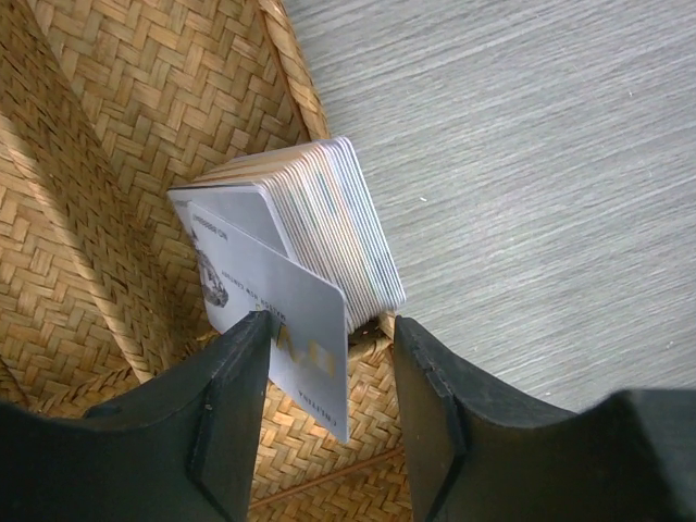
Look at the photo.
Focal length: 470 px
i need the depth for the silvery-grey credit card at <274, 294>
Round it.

around 14 cm

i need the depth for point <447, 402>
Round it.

around 8 cm

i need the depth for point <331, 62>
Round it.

around 19 cm

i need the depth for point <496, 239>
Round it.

around 22 cm

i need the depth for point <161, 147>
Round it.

around 19 cm

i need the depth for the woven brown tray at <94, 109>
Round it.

around 18 cm

